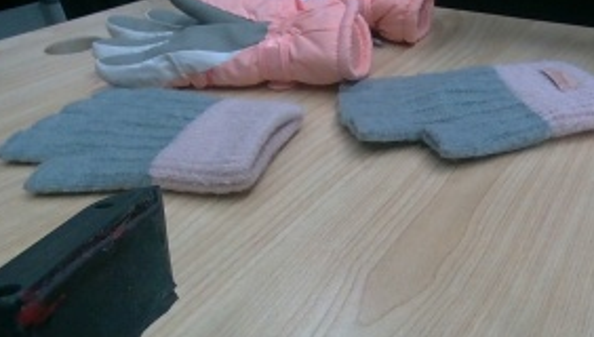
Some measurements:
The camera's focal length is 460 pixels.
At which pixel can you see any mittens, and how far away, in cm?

column 156, row 135, 26.0 centimeters

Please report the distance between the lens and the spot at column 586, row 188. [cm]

approximately 20.2 centimeters

